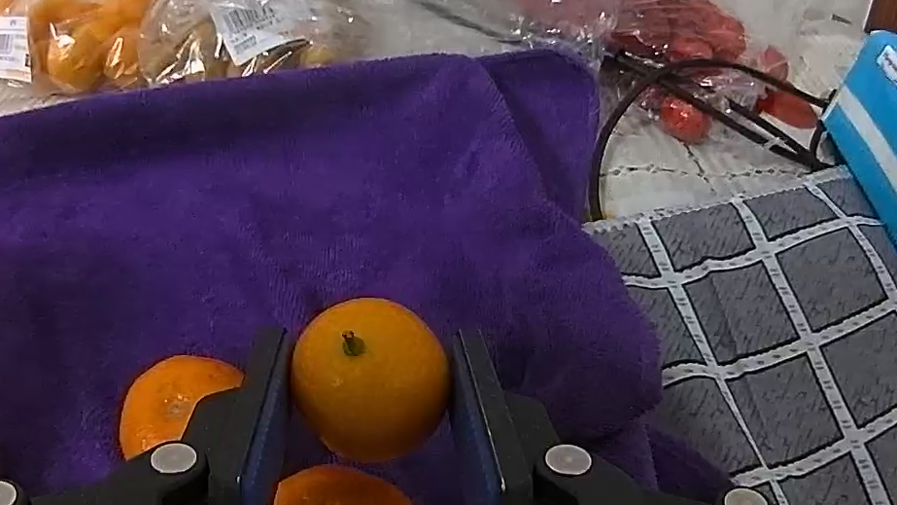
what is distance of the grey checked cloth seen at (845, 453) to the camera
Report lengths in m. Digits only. 0.128
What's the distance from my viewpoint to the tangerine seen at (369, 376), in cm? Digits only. 10.0
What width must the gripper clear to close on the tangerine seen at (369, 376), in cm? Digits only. 2.8
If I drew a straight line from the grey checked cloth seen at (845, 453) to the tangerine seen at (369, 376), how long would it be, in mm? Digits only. 156
